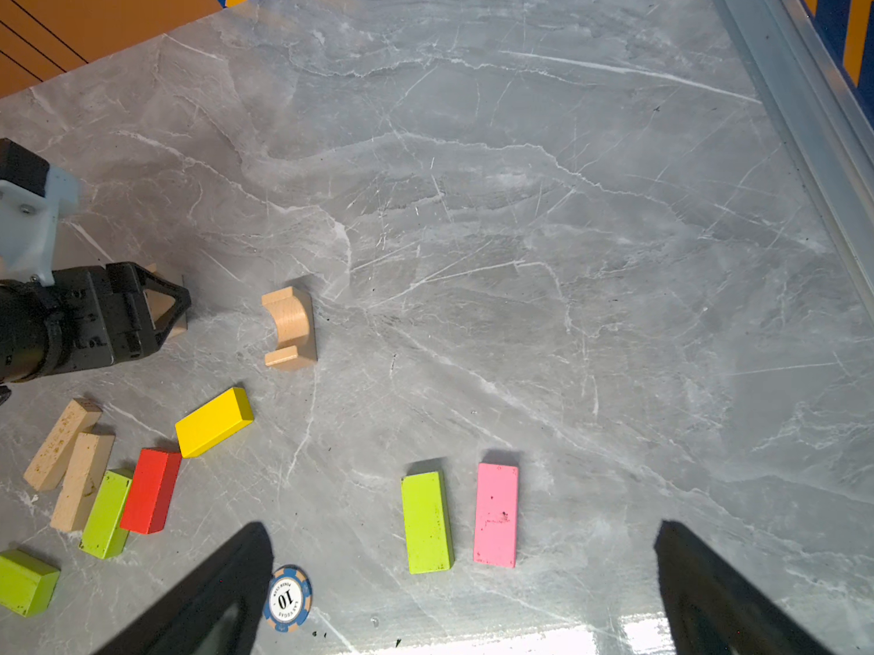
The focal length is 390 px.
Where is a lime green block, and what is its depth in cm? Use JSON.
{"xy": [422, 488], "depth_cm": 28.3}
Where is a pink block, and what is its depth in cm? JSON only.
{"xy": [495, 497], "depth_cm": 27.1}
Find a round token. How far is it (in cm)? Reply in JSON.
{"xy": [286, 609], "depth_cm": 29.3}
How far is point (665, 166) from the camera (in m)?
0.322
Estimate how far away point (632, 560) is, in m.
0.259
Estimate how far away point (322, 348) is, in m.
0.344
